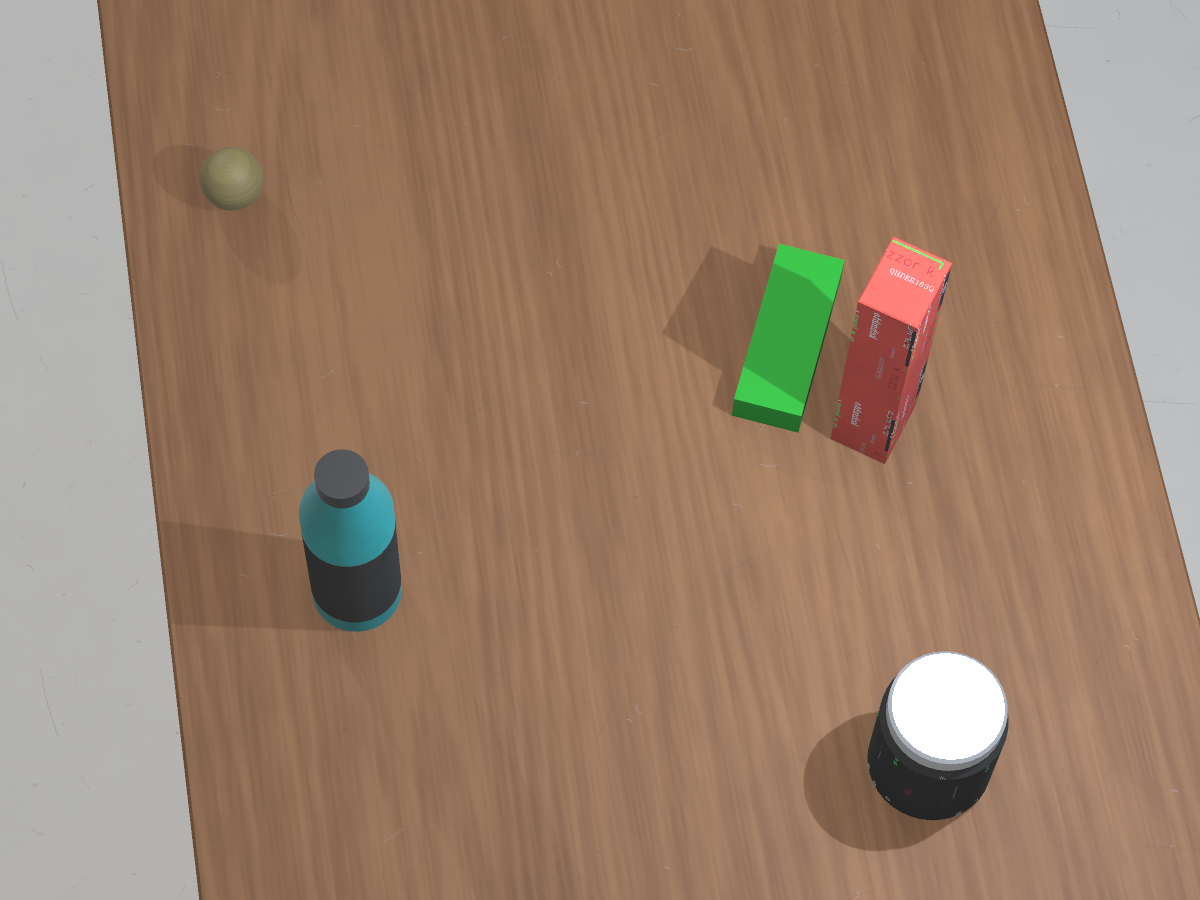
The camera is separated from the ball at (231,178) by 1.96 metres.
The jar at (938,735) is at a depth of 1.75 metres.
The bottle at (350,543) appears at a camera distance of 1.76 metres.
